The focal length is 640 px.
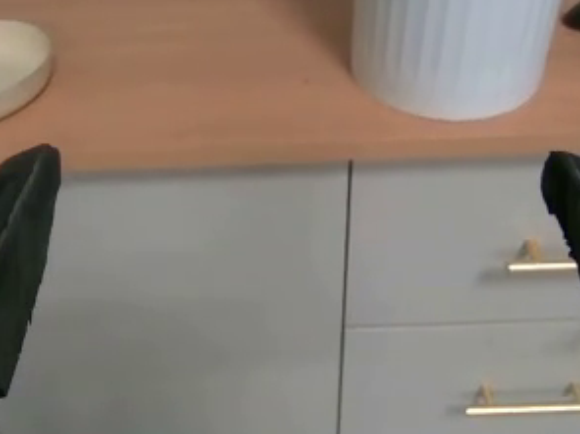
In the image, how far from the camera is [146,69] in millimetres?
437

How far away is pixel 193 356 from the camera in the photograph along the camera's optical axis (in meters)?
0.56

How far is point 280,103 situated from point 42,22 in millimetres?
230

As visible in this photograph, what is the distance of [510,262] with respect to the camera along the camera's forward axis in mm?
487

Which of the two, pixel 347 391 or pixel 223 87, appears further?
pixel 347 391

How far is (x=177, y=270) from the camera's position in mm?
479

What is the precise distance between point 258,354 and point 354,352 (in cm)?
8.3

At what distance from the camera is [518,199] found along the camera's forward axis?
1.446 ft

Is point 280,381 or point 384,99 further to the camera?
point 280,381

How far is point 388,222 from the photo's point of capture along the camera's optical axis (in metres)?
0.45

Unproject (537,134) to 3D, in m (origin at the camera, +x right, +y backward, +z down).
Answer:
(0.147, -0.387, -0.049)

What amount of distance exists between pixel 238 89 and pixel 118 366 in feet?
0.96

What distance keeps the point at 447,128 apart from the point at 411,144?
2.5 centimetres

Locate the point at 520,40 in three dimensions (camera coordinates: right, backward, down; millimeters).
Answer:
(130, -366, -101)

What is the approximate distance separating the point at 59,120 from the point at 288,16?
0.649ft

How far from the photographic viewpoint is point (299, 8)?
1.652 feet

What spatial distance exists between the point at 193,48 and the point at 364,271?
0.682ft

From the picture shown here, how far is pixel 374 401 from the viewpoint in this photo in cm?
62.0

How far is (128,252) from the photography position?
0.47 metres

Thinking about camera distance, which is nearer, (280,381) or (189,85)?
(189,85)

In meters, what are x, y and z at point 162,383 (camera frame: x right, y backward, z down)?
(-0.117, -0.593, 0.153)
